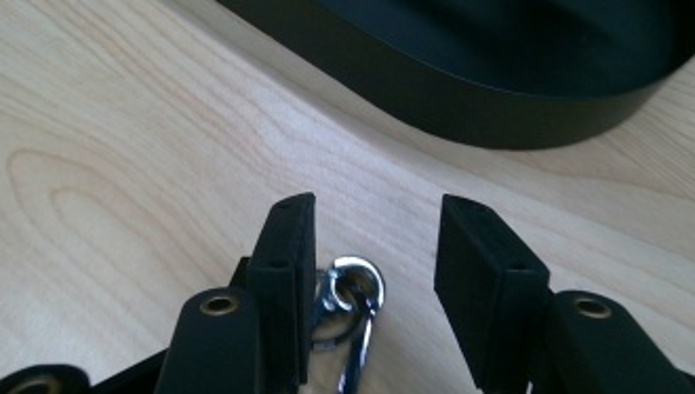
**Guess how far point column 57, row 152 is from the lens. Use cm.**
Estimated at 15.0 centimeters.

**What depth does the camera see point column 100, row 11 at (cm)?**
Its depth is about 17.7 centimeters.

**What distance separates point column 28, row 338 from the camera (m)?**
Roughly 0.124 meters from the viewpoint.

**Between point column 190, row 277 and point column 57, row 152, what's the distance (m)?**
Looks like 0.064 meters.

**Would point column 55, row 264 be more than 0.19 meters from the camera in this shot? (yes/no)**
No.

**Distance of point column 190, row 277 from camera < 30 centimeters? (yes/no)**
Yes.

